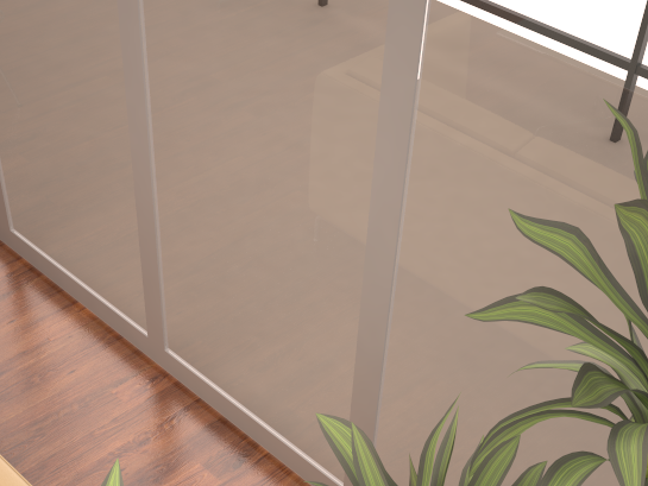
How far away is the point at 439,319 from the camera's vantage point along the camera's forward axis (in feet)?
8.85

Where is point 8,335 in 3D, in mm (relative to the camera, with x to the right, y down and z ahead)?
(-1231, 357, 4065)

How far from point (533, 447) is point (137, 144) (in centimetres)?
160

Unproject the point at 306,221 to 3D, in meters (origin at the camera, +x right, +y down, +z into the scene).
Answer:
(-0.05, -0.06, 2.94)

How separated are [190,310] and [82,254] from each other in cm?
66

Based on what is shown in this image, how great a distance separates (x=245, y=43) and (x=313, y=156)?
34cm

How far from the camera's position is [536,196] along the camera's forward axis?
7.61 feet

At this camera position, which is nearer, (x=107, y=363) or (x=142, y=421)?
(x=142, y=421)

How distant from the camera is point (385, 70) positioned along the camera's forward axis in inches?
98.2

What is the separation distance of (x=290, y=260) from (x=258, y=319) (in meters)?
0.33

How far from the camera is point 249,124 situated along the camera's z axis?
2956 mm

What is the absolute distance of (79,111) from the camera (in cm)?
360

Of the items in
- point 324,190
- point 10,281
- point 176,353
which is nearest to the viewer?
point 324,190

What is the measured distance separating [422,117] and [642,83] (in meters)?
0.57

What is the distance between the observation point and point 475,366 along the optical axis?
8.75 ft

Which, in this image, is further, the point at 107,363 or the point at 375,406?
the point at 107,363

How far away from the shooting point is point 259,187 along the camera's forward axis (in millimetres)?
3034

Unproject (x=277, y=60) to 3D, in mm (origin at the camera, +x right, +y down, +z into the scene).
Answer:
(-118, -456, 2765)

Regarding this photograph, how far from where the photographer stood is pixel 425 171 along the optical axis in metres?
2.53

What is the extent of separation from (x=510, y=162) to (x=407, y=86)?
31cm

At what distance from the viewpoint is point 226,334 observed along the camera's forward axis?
3.50m

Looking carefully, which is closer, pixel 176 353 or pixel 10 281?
pixel 176 353

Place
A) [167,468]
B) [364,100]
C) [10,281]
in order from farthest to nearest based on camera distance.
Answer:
[10,281]
[167,468]
[364,100]
